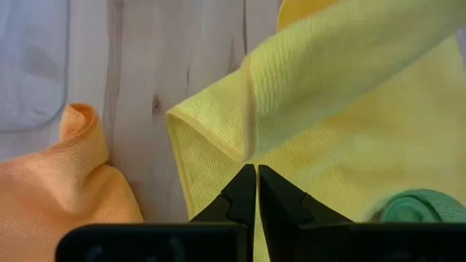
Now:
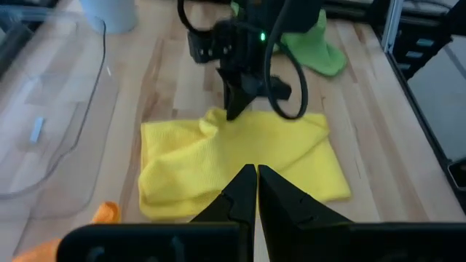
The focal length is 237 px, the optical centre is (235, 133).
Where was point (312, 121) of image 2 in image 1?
out of view
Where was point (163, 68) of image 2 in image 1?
out of view
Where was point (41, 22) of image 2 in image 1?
out of view
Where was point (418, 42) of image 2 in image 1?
out of view
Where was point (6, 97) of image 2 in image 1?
out of view
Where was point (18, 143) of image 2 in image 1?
out of view
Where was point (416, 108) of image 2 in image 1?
out of view
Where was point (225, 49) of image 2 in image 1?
out of view
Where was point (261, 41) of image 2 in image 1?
out of view
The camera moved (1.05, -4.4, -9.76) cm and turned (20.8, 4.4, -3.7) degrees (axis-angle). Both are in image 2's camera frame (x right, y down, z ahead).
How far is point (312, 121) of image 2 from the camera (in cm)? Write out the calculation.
In image 1: out of view, so can't triangulate
Depth by eye ~ 40.2 cm
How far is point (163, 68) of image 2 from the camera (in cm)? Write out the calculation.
In image 1: out of view, so can't triangulate
Depth by eye ~ 42.6 cm
